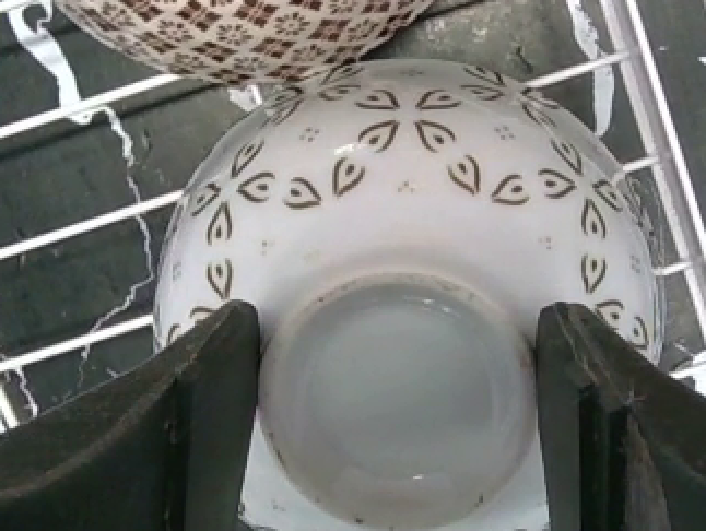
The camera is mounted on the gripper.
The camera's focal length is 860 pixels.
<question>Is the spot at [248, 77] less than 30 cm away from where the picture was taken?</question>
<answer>yes</answer>
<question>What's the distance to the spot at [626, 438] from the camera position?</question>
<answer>9.1 cm</answer>
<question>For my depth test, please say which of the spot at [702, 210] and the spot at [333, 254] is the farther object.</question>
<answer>the spot at [702, 210]</answer>
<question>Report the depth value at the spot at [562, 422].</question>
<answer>12.7 cm</answer>
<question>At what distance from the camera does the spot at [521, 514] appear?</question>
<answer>16.6 cm</answer>
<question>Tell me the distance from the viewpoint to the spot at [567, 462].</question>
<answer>12.5 cm</answer>
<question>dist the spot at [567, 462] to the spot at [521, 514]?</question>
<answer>4.5 cm</answer>
